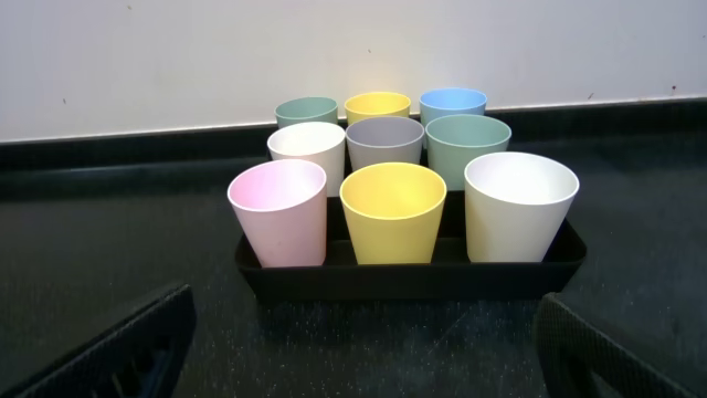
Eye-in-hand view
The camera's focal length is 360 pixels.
1. Which way must the pink cup at (278, 189) move to reach the tray at (453, 280), left or right?
right
2. Looking at the picture, would you say the white cup at (521, 188) is left or right of the pink cup at (278, 189)?
right
3. If the fingers spread to 0.04 m, is the pink cup at (278, 189) too wide for them?
yes
4. Which horizontal direction does the yellow cup at (393, 192) take toward the white cup at (521, 188) in this image, right or left?
right
5. Is the 0.03 m finger gap wide enough to fit the yellow cup at (393, 192)?
no
